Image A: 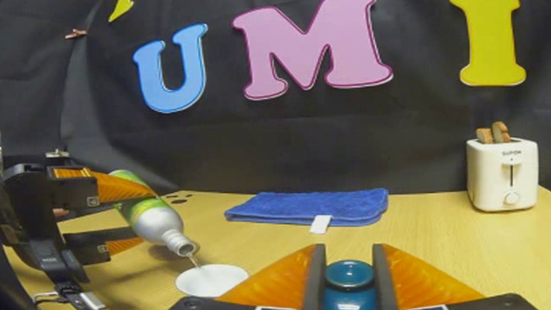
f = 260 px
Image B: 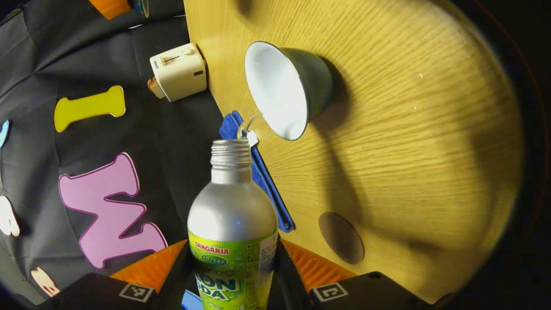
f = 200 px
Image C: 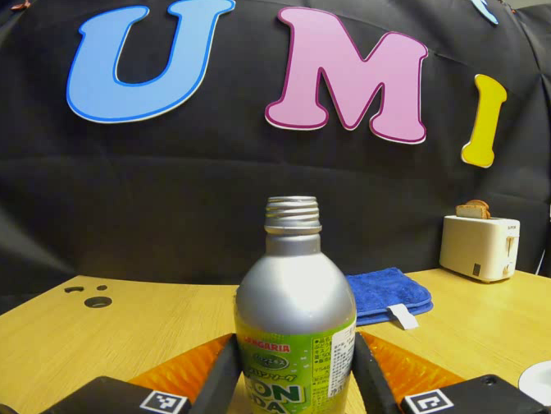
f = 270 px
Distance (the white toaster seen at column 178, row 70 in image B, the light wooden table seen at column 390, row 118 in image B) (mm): 601
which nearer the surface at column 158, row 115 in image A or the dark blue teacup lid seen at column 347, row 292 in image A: dark blue teacup lid seen at column 347, row 292 in image A
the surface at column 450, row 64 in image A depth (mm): 384
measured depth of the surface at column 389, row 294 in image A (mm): 78
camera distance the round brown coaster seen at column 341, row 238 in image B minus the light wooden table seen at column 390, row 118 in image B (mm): 112
